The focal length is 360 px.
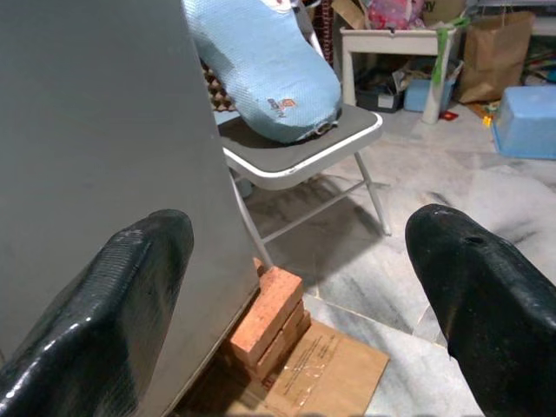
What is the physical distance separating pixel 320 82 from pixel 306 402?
753 millimetres

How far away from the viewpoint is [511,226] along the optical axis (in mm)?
1110

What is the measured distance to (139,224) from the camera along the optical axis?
84 mm

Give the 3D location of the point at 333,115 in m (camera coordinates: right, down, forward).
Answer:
(0.133, -0.223, 0.863)

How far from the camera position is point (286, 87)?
82.8 centimetres

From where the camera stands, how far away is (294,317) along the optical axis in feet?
2.753

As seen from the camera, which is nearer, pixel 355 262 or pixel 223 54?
pixel 223 54

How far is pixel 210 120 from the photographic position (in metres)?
0.516

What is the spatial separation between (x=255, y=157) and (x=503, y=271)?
30.45 inches

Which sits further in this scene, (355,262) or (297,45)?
(355,262)

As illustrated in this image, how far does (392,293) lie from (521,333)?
0.981m

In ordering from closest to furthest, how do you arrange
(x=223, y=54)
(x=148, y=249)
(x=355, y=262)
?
(x=148, y=249)
(x=223, y=54)
(x=355, y=262)

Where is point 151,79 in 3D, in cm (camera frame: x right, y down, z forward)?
(-14.7, -14.9, 41.0)

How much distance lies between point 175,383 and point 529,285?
0.648 meters

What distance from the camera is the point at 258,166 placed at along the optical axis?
79.4 centimetres

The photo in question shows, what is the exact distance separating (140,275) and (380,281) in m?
1.016

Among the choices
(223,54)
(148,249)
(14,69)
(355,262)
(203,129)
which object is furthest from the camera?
(355,262)

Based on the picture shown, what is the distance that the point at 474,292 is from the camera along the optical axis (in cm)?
7.1

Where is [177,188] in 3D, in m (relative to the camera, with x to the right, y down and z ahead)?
(-0.139, -0.027, 0.487)

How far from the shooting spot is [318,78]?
34.22 inches

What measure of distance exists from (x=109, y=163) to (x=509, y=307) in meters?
0.402

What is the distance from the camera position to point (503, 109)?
1.431 metres

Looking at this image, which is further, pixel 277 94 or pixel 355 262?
pixel 355 262
